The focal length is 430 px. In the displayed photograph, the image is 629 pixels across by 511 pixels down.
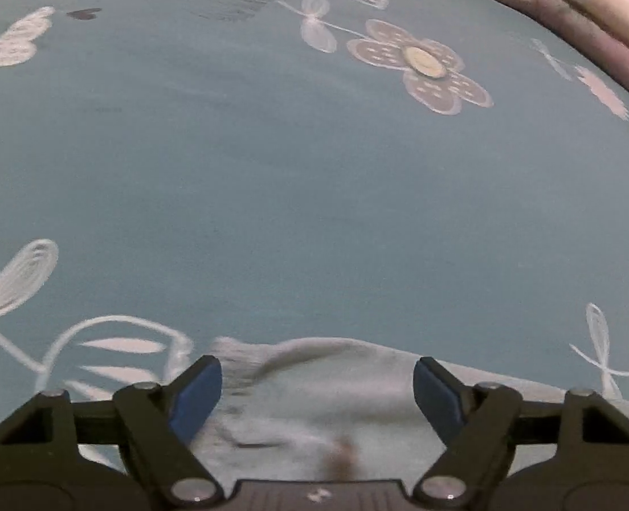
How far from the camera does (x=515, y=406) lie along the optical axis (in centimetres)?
8.5

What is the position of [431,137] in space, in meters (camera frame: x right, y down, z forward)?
(0.108, -0.110, 0.376)

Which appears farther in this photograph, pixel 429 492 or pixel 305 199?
pixel 305 199

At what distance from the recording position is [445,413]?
0.341ft

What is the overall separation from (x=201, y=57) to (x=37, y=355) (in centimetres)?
29.1

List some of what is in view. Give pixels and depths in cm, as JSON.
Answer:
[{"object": "grey garment", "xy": [323, 392], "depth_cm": 22.1}, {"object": "bed", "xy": [266, 176], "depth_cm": 29.6}]

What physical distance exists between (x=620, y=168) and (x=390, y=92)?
381 millimetres

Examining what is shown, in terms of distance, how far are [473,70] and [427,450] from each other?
466mm

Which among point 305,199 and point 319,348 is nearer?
point 319,348

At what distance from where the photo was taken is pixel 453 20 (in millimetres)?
578

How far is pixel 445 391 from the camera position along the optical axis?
0.107 meters

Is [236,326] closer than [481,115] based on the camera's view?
Yes

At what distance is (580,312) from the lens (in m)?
0.314

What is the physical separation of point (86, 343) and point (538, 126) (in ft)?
1.718

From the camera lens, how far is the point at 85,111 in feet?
0.937

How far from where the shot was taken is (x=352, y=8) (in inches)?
19.32

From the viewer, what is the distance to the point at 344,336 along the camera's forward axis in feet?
0.806

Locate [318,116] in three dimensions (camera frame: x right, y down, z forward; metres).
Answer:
(0.003, -0.118, 0.347)
